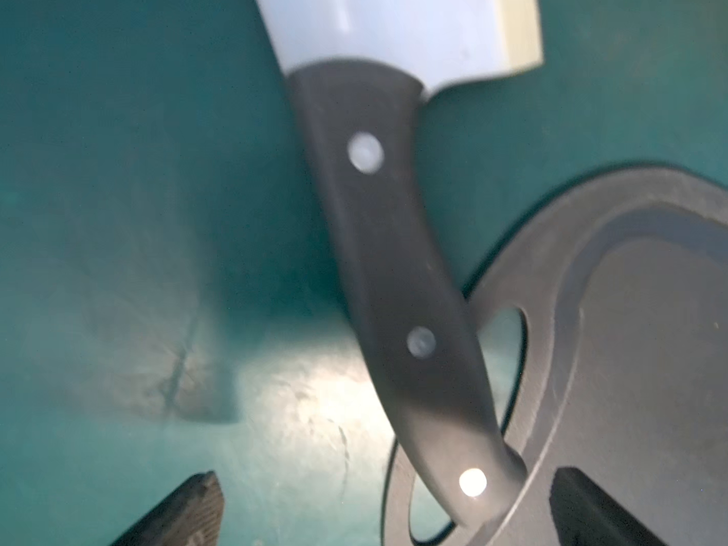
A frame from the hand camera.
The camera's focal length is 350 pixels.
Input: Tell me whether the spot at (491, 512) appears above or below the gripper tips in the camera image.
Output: In the camera image, the spot at (491, 512) is below the gripper tips.
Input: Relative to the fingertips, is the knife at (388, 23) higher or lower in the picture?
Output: The knife at (388, 23) is higher in the picture.
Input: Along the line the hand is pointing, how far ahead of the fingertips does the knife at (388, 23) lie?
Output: Around 3.1 cm forward.
